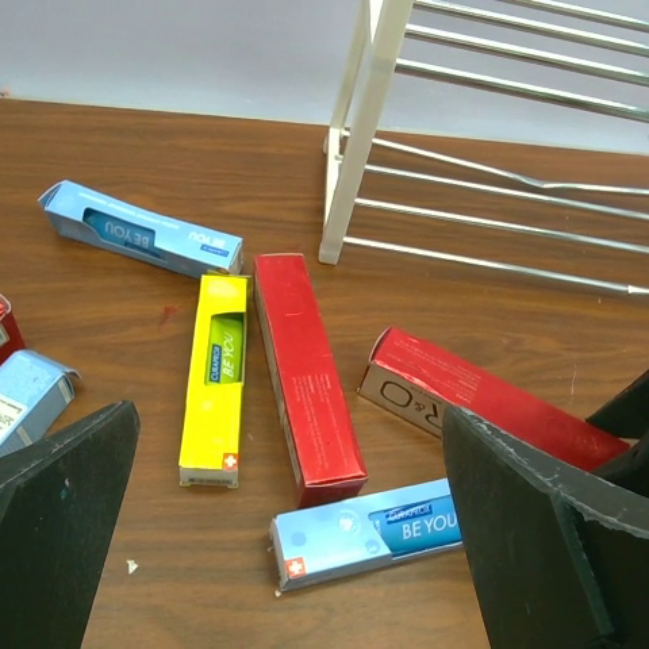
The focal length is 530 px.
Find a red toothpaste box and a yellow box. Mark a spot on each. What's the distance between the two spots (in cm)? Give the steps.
Red toothpaste box: pixel (414, 377), depth ≈ 37.0 cm
Yellow box: pixel (217, 375), depth ≈ 36.4 cm
Gap in the image plane ≈ 13.7 cm
Depth gap = 37.0 - 36.4 = 0.6 cm
Straight-line distance = sqrt(gap in the image plane^2 + depth gap^2) = sqrt(13.7^2 + 0.6^2) = 13.7 cm
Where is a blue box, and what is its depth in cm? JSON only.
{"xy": [84, 215], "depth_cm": 42.7}
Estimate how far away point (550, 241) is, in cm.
57.0
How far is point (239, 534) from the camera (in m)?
0.332
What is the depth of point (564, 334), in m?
0.488
